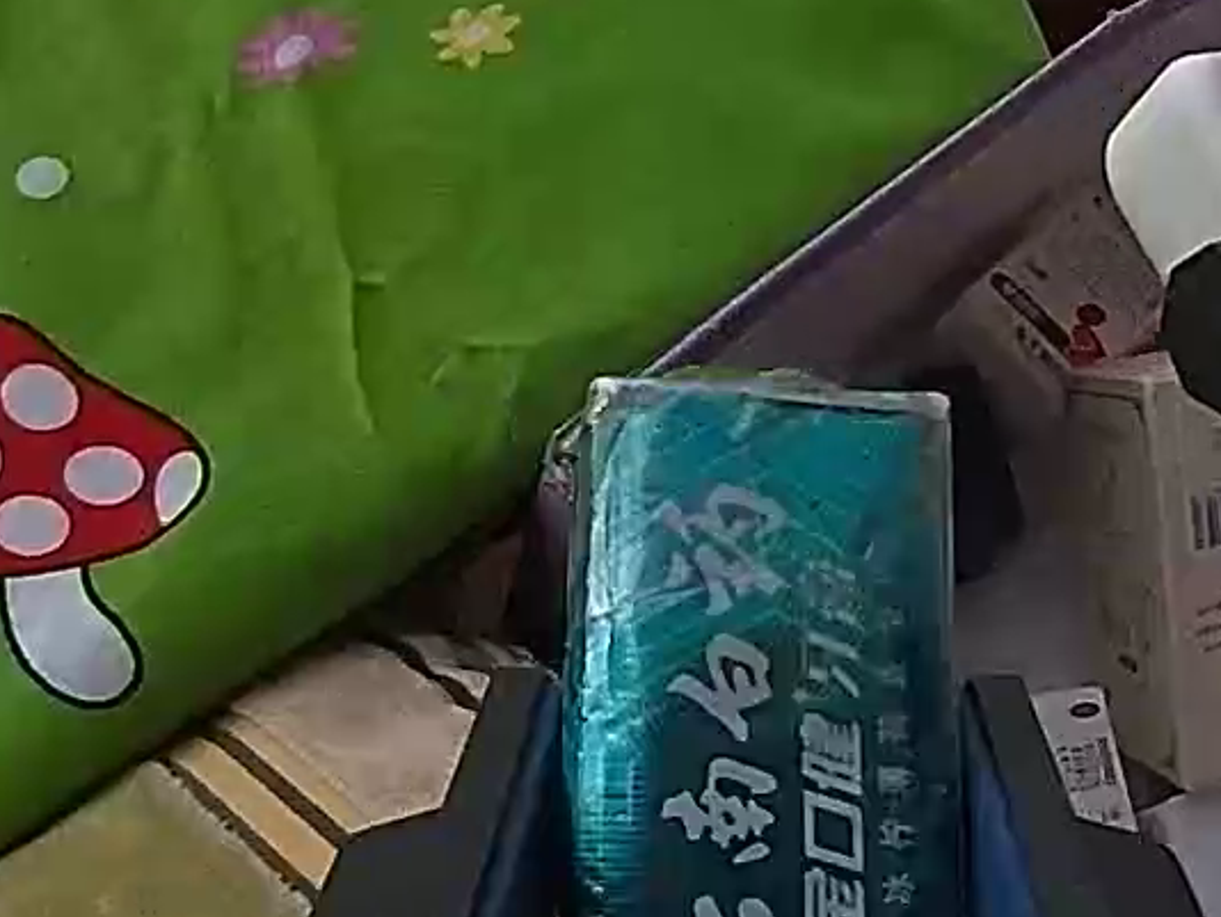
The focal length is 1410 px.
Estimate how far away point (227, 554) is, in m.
0.209
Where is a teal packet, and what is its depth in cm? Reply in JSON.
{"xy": [767, 735], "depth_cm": 10.4}
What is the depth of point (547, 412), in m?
0.237
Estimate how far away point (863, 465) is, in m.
0.114
